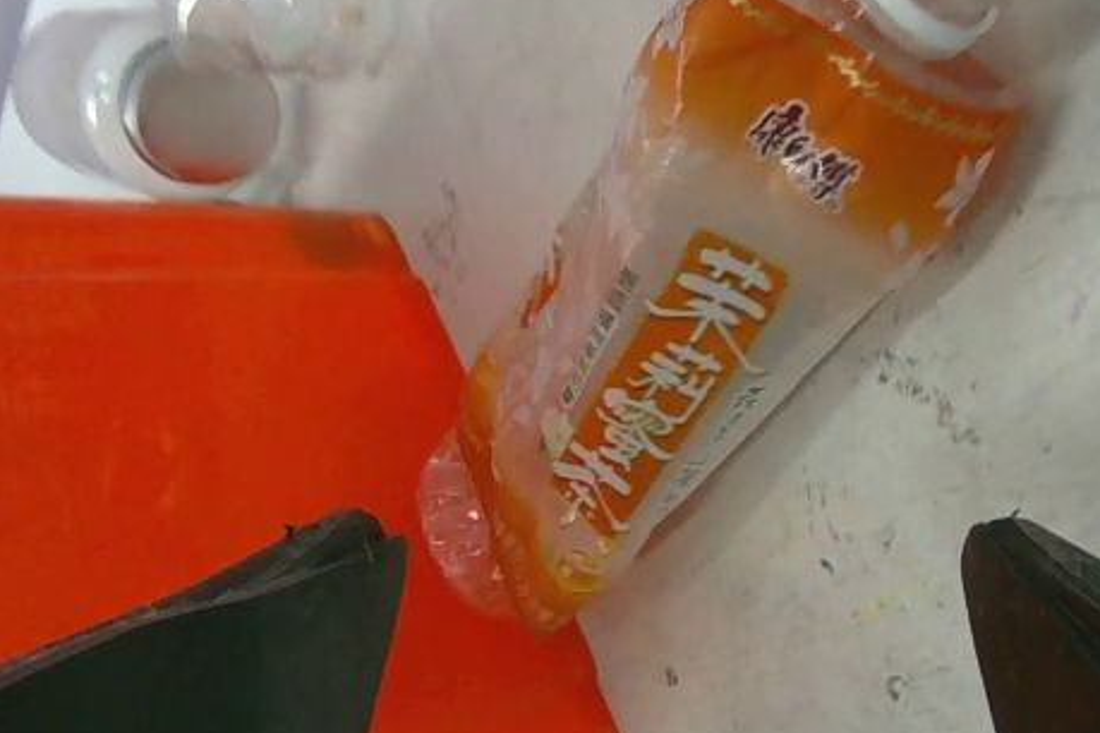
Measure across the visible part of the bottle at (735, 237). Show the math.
Physical span ≈ 5.8 cm
Edge pixels: (616, 141), (849, 330)
Span in the image = √((849 - 616)² + (330 - 141)²) = 300 px
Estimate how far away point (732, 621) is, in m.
0.271
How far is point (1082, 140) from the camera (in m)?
0.187
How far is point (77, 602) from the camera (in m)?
0.239
